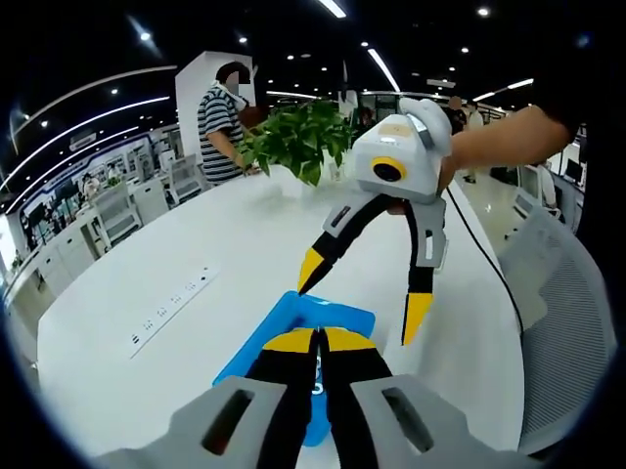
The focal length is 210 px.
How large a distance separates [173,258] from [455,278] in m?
0.646

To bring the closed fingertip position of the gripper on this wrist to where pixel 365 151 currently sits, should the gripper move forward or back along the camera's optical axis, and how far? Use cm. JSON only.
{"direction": "forward", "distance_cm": 2.6}

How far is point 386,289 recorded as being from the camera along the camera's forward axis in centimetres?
32.3

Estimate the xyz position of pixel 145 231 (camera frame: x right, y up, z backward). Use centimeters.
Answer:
(-69.6, 1.8, -62.1)

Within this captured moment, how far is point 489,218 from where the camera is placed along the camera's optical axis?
2.071 metres

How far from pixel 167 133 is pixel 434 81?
6.838 metres

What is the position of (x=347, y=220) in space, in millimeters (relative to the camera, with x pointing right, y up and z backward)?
(29, 15, -200)

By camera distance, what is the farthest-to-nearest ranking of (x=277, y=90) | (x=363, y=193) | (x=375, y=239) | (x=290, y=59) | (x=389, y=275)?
(x=277, y=90) → (x=290, y=59) → (x=375, y=239) → (x=389, y=275) → (x=363, y=193)

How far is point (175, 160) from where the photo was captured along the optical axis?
2.002 m

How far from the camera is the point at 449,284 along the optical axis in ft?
1.007

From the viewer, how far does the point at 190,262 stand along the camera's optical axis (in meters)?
0.426

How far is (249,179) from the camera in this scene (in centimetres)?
105.7

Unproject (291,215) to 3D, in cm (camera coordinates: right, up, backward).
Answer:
(-7.5, 5.9, -60.0)

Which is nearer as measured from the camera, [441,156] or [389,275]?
[441,156]

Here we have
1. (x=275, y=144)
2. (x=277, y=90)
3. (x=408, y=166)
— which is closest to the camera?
(x=408, y=166)

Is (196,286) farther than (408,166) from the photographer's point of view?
Yes

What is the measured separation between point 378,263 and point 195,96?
11.974ft

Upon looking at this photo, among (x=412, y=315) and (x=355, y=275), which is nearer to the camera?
(x=412, y=315)

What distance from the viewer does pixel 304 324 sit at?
10.81 inches

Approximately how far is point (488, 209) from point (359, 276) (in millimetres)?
3186

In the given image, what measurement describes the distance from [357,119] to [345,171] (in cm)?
108.9

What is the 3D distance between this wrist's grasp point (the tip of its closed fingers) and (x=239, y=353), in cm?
13.3

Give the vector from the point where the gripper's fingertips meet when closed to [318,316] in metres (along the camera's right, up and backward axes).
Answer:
(-0.002, -0.050, -0.148)

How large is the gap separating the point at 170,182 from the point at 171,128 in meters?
3.079

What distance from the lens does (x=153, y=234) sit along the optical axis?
590mm

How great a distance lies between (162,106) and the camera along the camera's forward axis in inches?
124.91

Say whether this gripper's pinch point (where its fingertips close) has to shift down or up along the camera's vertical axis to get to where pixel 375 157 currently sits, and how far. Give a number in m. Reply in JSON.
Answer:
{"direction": "up", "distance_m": 0.116}
